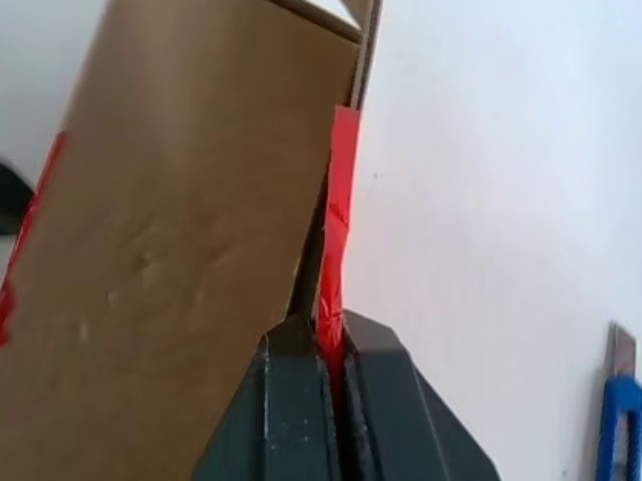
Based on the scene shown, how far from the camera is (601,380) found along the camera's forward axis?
215mm

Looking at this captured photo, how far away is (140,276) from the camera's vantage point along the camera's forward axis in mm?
125

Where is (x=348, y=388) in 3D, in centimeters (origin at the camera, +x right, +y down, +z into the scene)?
(0.3, 1.7, 6.9)

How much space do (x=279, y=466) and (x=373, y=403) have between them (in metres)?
0.013

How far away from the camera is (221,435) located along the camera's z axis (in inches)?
2.49

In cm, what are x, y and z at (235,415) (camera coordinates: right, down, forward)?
(-1.0, 2.0, 6.6)

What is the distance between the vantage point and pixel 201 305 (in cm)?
12.5

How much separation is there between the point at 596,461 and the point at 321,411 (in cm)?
17.7

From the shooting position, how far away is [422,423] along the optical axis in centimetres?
6.4

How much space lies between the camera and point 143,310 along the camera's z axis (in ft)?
0.399

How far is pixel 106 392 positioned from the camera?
11.2 centimetres

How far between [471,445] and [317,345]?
22 mm

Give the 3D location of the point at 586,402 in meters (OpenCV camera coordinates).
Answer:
(0.093, 0.057, 0.211)

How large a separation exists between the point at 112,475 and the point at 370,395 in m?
0.063

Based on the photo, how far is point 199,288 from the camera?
0.416 feet

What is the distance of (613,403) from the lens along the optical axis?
0.207 metres

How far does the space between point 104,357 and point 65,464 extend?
0.021 metres
